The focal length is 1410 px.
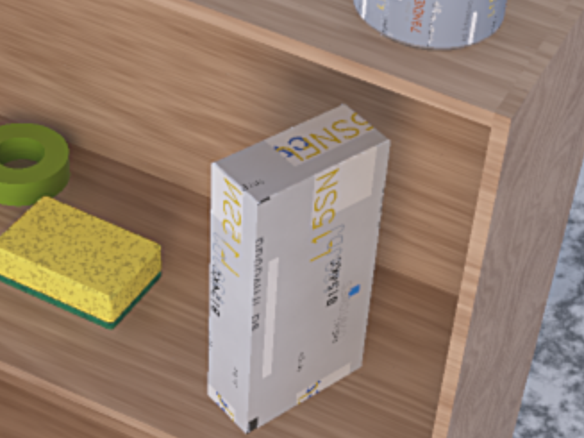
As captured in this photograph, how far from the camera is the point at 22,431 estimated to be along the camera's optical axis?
3.895 ft

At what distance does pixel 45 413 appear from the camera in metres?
1.20

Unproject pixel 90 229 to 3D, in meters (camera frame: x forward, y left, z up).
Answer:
(0.893, 0.124, -0.007)

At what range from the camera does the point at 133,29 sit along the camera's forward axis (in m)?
0.90

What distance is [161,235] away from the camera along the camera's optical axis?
0.94m

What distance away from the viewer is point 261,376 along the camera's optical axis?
790 mm

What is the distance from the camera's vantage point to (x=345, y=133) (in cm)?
73.8

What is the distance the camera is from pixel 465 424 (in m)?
0.74

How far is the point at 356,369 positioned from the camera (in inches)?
33.68

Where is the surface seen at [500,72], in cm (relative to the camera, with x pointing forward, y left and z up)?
(58.6, -8.7, 6.1)

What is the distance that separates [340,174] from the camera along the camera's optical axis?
725mm
